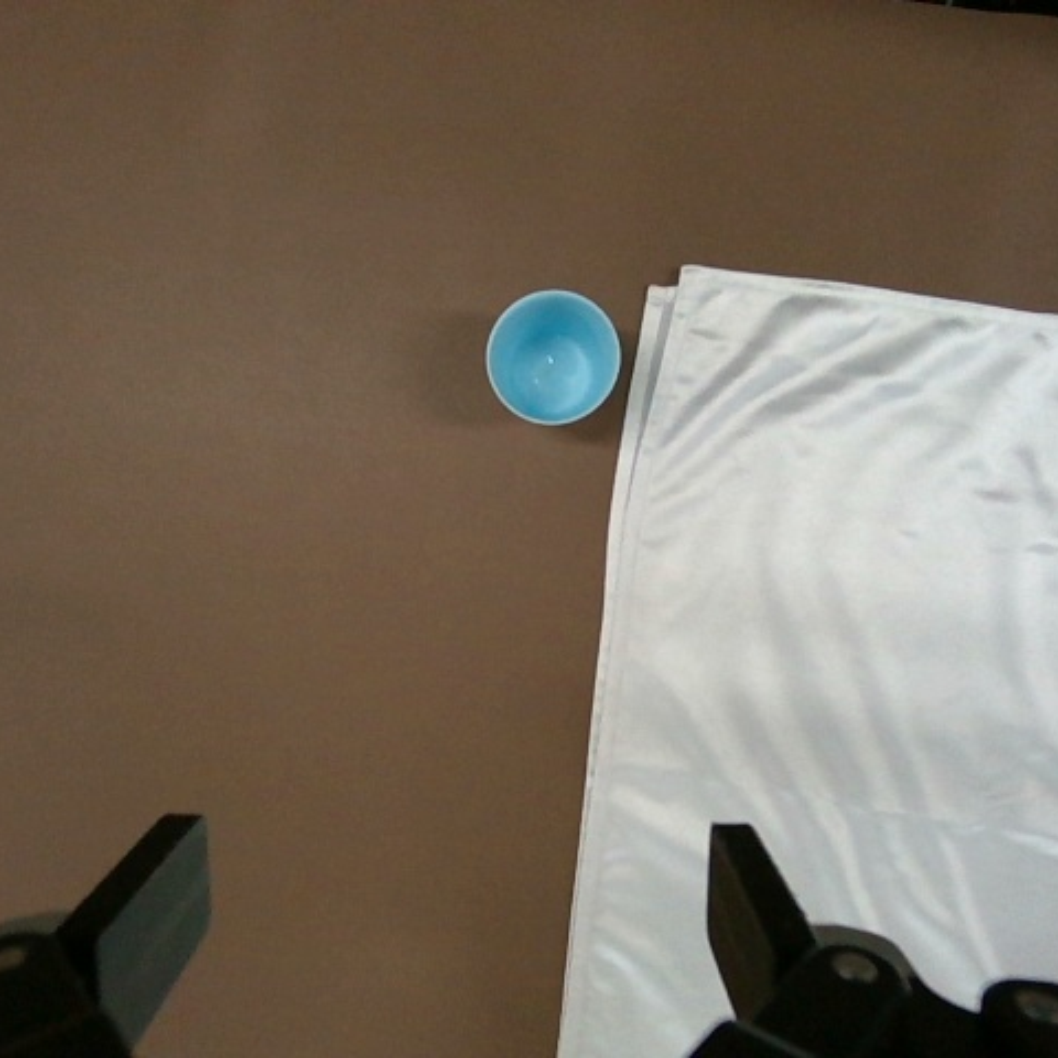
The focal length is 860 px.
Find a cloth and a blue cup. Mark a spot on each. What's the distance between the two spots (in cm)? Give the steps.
Cloth: pixel (907, 640), depth ≈ 57.3 cm
Blue cup: pixel (554, 347), depth ≈ 56.9 cm
Difference in the image plane ≈ 30.8 cm
Depth difference = 57.3 - 56.9 = 0.4 cm
Total distance = √(difference in the image plane² + depth difference²) = √(30.8² + 0.4²) = 30.8 cm
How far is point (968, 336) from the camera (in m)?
0.558
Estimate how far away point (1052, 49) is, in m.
0.548
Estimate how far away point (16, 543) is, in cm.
58.9
